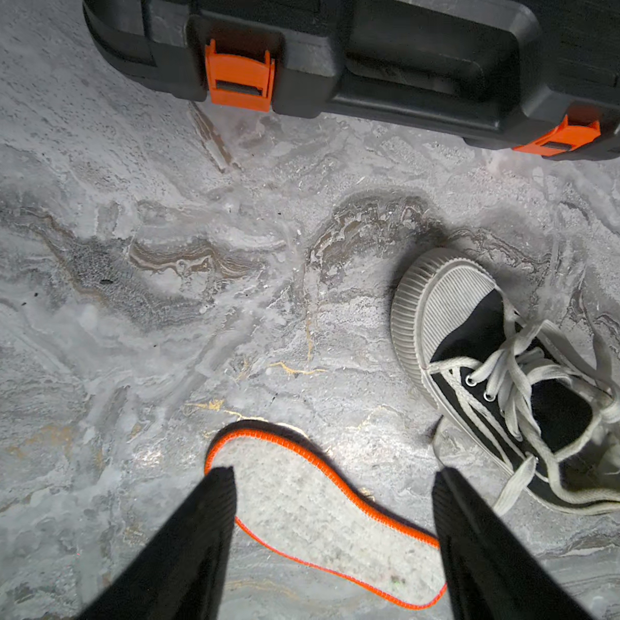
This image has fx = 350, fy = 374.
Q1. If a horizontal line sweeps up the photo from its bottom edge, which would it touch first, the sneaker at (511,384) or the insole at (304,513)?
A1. the insole

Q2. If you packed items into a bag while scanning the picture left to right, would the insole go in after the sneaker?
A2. no

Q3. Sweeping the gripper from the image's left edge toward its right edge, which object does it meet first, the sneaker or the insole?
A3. the insole

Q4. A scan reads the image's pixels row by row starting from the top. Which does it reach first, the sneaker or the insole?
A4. the sneaker

